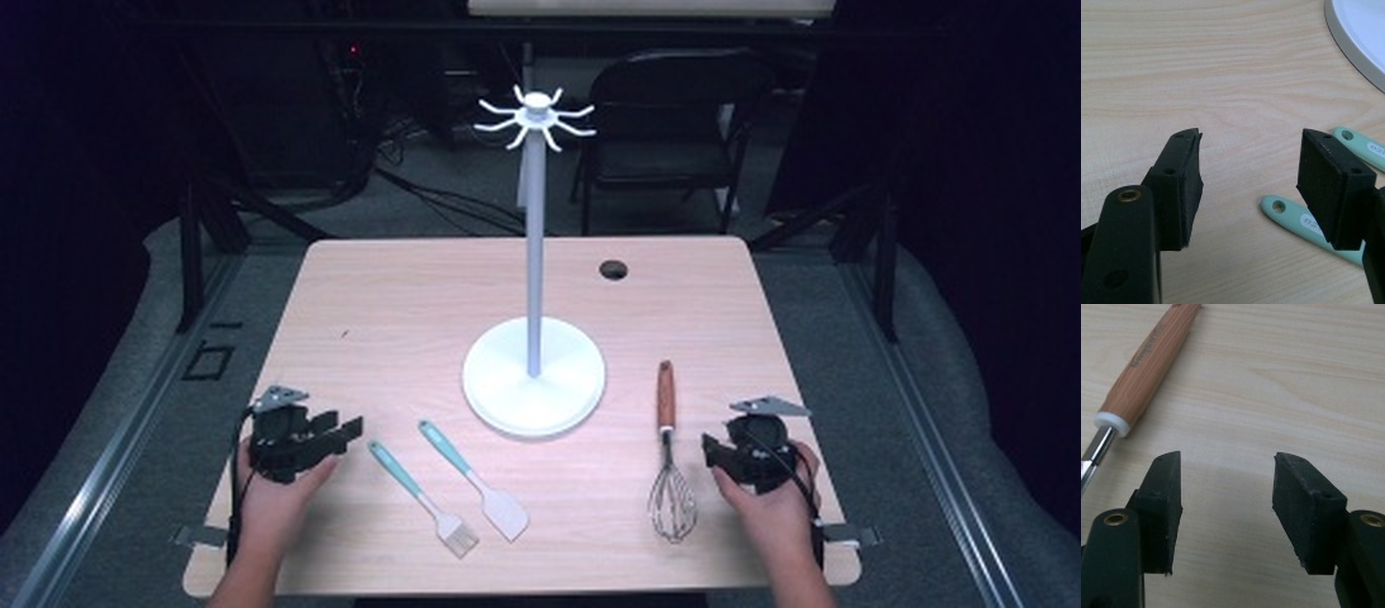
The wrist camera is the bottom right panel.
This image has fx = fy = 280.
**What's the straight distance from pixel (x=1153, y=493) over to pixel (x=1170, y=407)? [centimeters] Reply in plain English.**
9.9cm

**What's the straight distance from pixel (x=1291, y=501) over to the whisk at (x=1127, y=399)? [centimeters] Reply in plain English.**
9.6cm

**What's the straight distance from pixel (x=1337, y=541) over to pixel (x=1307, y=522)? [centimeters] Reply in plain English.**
0.9cm

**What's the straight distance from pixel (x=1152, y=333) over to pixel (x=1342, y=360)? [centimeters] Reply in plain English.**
12.1cm

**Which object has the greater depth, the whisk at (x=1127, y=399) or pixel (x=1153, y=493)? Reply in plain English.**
The whisk at (x=1127, y=399) is further.

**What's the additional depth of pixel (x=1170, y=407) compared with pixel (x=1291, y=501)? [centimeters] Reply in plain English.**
My estimate is 7.4cm.

